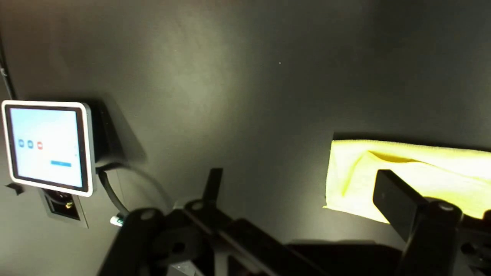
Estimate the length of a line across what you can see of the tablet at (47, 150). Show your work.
Real size: about 20.6 cm
Opposite edges: (46, 189), (49, 101)
Size in pixels = sqrt((49 - 46)^2 + (189 - 101)^2) = 88 px
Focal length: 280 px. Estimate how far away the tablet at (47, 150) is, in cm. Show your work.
Depth = focal length * real size / size in pixels = 280 * 20.6 / 88 = 65.5 cm
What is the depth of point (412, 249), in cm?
8.4
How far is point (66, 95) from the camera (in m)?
0.609
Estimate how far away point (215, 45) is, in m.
0.434
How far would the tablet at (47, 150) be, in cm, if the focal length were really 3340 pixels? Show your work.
Depth = focal length * real size / size in pixels = 3340 * 20.6 / 88 = 781.9 cm
